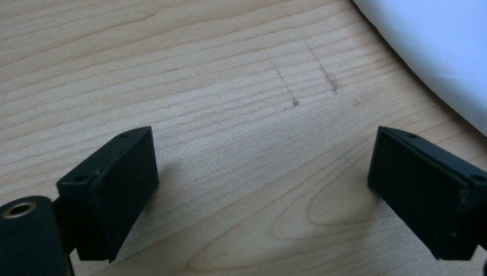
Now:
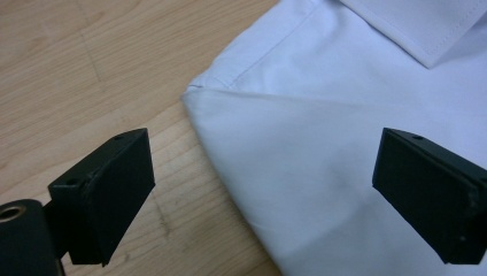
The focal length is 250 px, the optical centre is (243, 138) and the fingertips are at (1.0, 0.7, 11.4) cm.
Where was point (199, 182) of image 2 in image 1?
[362, 52]
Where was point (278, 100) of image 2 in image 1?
out of view
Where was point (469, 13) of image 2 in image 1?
out of view
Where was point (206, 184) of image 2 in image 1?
[369, 55]
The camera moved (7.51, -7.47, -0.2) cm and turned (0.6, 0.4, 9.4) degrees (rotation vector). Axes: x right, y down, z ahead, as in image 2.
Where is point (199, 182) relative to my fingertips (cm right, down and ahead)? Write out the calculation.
Same point in image 1: (362, 52)
Lens distortion: small
Corrected for the turn = (362, 52) rotated by (-0.6, -0.4, -9.4) degrees = (344, 37)
Disparity in x = 344 − 199 = 145 px
Pixels from centre = 344 − 243 = 101 px
Depth = (focal length × move right − pixels from centre × move ahead) ÷ disparity = (250 × 7.51 − 101 × (-0.2)) ÷ 145 = (1877.5 − (-20.2)) ÷ 145 = 1897.7 ÷ 145 = 13.1 cm
Right of the camera = (x − centre x) × depth ÷ focal length = (199 − 243) × 13.1 ÷ 250 = -2.3 cm
Down from the camera = (y − centre y) × depth ÷ focal length = (182 − 138) × 13.1 ÷ 250 = 2.3 cm
From the fingertips = (right, down, depth) − fingertips = (-2.3, 2.3, 13.1) − (1.0, 0.7, 11.4) = (-3.3, 1.6, 1.7) cm
If I closed now, would that point be between the fingertips? no
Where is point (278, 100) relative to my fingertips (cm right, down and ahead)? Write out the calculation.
Same point in image 1: out of view, so can't triangulate
Depth ≈ 13.8 cm
Right of the camera = (x − centre x) × depth ÷ focal length = (278 − 243) × 13.8 ÷ 250 = 1.9 cm
Down from the camera = (y − centre y) × depth ÷ focal length = (100 − 138) × 13.8 ÷ 250 = -2.1 cm
From the fingertips = (right, down, depth) − fingertips = (1.9, -2.1, 13.8) − (1.0, 0.7, 11.4) = (0.9, -2.8, 2.4) cm
If I closed now, would that point be between the fingertips? no
